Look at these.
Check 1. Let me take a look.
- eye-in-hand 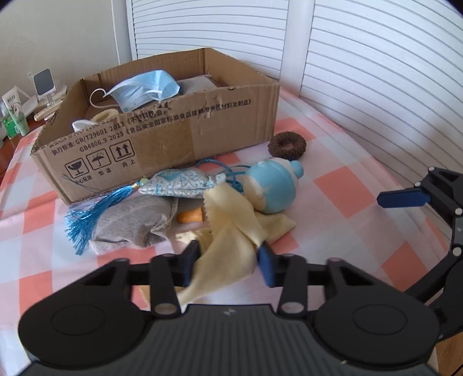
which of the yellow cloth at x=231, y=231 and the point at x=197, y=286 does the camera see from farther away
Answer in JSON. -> {"value": "yellow cloth at x=231, y=231"}
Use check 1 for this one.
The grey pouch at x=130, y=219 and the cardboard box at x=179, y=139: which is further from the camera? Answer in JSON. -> {"value": "cardboard box"}
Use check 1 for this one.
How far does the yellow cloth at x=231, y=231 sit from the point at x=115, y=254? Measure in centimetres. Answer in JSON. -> {"value_cm": 10.4}
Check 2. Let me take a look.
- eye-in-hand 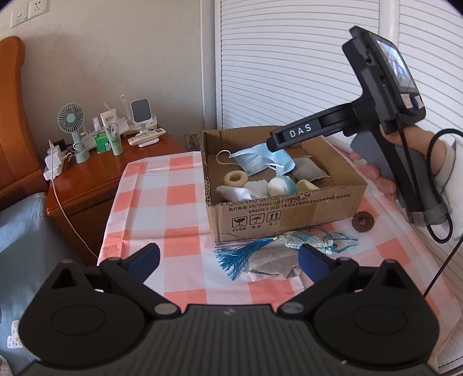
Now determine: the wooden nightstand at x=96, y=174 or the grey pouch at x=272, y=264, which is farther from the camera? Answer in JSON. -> {"value": "wooden nightstand"}
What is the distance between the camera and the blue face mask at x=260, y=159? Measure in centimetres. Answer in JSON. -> {"value_cm": 42.7}
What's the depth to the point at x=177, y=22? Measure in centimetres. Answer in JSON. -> {"value_cm": 70.6}
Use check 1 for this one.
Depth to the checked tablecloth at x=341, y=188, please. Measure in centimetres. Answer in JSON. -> {"value_cm": 20.7}
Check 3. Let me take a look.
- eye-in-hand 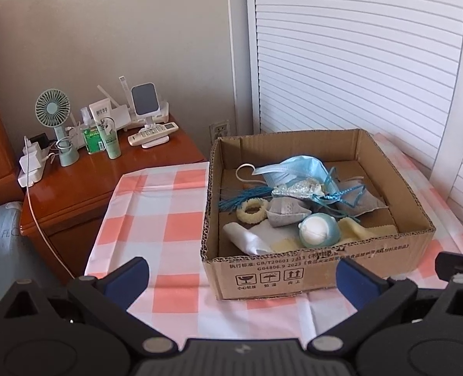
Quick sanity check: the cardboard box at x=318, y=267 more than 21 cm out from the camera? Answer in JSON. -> {"value": true}
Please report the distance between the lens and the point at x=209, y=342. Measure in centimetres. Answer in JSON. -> {"value_cm": 6.0}
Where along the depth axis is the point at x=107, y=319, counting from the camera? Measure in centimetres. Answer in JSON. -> {"value_cm": 6.7}
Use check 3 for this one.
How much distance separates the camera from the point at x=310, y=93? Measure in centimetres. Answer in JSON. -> {"value_cm": 76.4}
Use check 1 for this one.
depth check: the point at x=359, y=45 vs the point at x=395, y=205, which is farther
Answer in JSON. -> {"value": "point at x=359, y=45"}
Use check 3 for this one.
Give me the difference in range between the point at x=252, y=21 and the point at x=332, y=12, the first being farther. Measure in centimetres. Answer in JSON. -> {"value_cm": 31.0}
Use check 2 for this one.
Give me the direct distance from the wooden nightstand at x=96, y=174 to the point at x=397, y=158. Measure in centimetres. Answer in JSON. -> {"value_cm": 70.2}
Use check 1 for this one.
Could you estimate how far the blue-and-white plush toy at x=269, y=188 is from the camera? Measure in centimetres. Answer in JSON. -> {"value_cm": 16.0}
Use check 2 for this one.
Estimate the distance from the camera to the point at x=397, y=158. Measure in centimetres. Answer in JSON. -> {"value_cm": 15.3}
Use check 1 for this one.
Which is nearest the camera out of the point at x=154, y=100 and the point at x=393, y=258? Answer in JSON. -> {"value": "point at x=393, y=258"}
